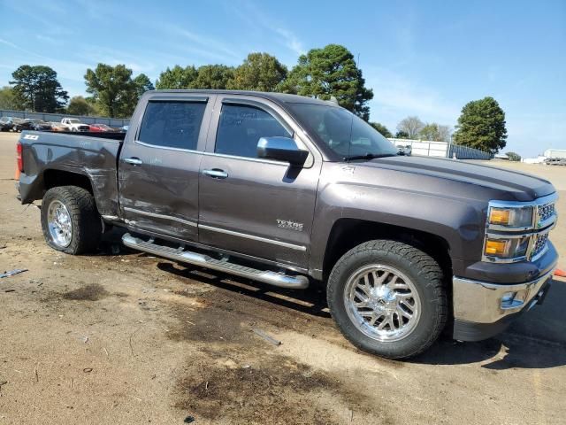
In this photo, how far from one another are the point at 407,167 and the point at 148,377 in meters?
2.38

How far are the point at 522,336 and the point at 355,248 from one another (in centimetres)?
183

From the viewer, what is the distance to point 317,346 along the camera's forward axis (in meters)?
3.68

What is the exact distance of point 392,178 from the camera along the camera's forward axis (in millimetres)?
3414

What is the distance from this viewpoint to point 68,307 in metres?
4.14

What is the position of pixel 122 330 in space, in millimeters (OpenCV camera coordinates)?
(-1284, 945, 3748)

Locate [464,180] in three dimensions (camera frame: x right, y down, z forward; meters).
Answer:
(1.27, -0.23, 3.28)

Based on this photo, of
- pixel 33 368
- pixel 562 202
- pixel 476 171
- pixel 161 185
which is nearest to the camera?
pixel 33 368

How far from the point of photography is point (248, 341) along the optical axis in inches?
146

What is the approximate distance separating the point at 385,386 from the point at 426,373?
0.42 m

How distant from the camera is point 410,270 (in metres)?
3.31

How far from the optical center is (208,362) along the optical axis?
10.9 feet

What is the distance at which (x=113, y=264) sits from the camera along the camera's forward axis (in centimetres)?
549

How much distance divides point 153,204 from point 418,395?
298 centimetres

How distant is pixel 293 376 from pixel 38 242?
14.8 feet

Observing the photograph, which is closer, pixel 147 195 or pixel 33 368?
pixel 33 368

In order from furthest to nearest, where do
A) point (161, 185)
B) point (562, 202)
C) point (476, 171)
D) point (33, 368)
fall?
point (562, 202), point (161, 185), point (476, 171), point (33, 368)

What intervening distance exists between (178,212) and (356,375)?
89.0 inches

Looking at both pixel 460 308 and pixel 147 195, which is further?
pixel 147 195

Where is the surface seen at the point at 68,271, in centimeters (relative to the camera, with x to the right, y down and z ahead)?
(-234, 64, 511)

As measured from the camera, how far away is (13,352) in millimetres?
3279

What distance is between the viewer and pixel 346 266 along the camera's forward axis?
11.7 feet

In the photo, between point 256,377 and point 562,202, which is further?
point 562,202
